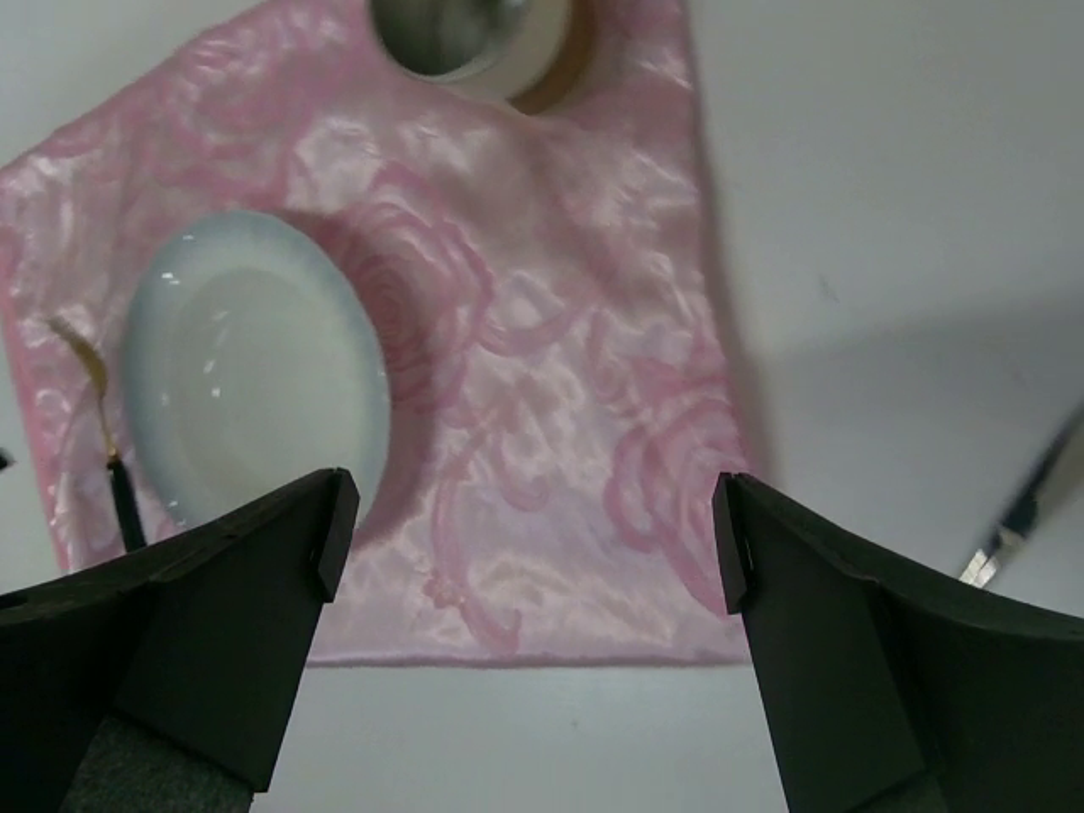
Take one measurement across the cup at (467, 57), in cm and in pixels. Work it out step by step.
Real size ≈ 8.9 cm
Edges: (390, 57), (590, 57)
Size in pixels = 590 - 390 = 200 px
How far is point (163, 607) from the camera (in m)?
0.083
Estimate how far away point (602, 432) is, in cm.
32.4
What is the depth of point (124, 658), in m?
0.076
